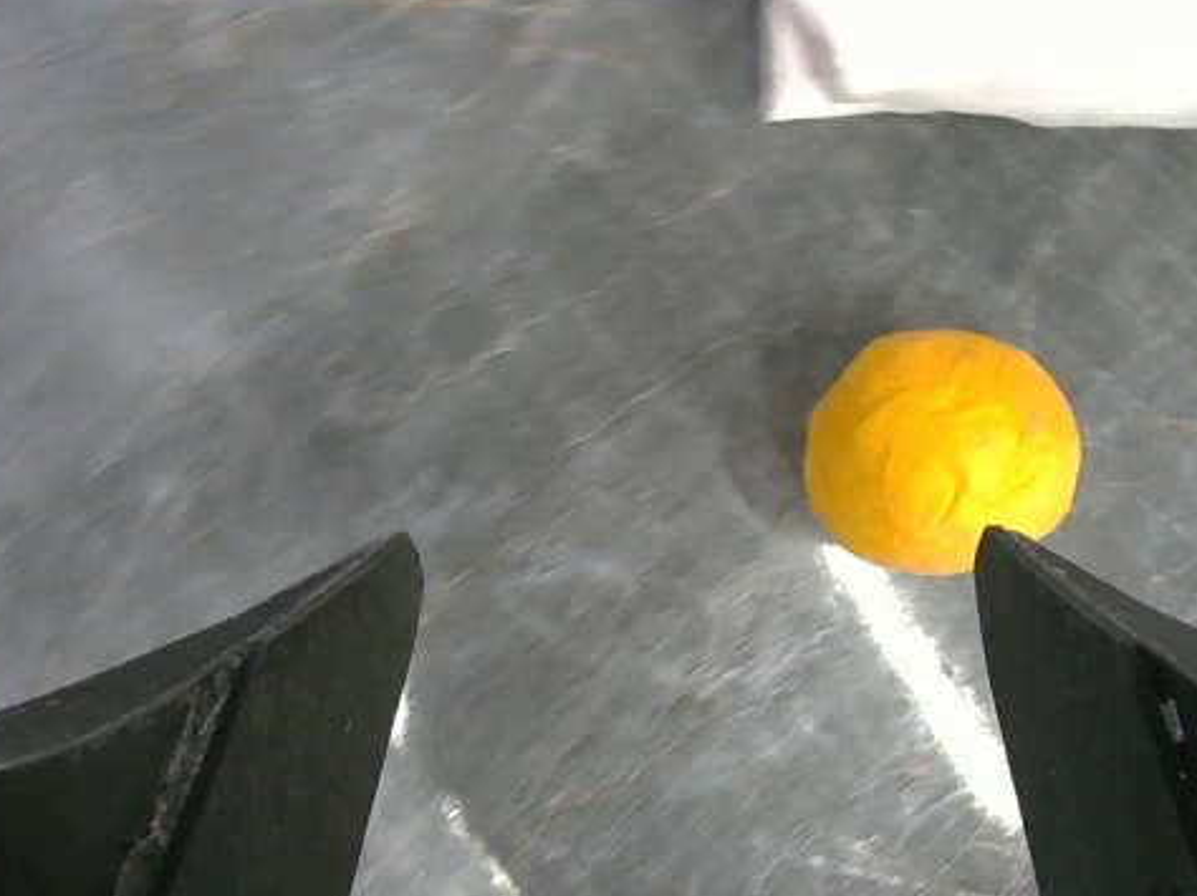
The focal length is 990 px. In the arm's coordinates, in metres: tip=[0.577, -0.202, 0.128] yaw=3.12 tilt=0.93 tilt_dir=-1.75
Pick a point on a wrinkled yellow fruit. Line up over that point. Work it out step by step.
Wrinkled yellow fruit: at (940, 437)
Where the gripper would land: (616, 523)
Error right in the picture ≈ 0.066 m
Error up in the picture ≈ 0.019 m
Picture right, in the arm's axes = (cos(yaw), sin(yaw)) = (cos(3.12), sin(3.12)) = (-1.000, 0.022)
Picture up, in the arm's axes = (-sin(yaw), cos(yaw)) = (-0.022, -1.000)
Move = error right × picture right + error up × picture up = 0.066 × (-1.000, 0.022) + 0.019 × (-0.022, -1.000) = (-0.066, -0.018) m
New position = tip + move = (0.577, -0.202) + (-0.066, -0.018) = (0.511, -0.220) m
Distance to move = √((-0.066)² + (-0.018)²) = 0.068 m
Lined up before the move (within 0.02 m)? 0.068 ≥ 0.02, so no
